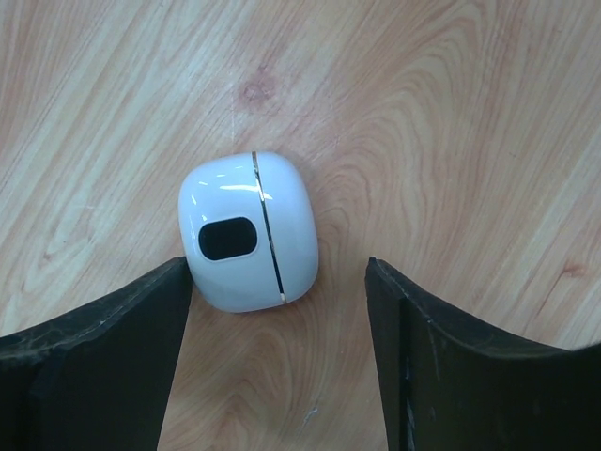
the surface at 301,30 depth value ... 14.9 cm
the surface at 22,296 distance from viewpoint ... 15.0 cm
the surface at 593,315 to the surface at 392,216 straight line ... 9.1 cm
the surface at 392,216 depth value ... 15.5 cm
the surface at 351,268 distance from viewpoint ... 15.6 cm
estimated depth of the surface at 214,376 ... 15.5 cm
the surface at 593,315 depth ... 16.2 cm
